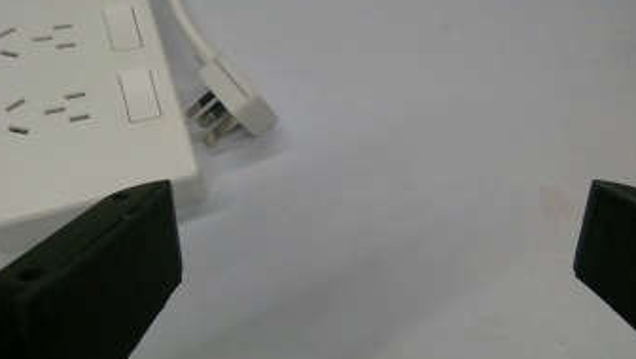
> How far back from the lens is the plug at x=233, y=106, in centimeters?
19.4 centimeters
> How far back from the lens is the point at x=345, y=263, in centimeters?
19.6 centimeters
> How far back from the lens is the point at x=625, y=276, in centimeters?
7.4 centimeters
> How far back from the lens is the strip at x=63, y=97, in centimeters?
19.4 centimeters
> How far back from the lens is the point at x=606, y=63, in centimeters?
29.2 centimeters
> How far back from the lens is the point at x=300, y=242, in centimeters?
19.8 centimeters
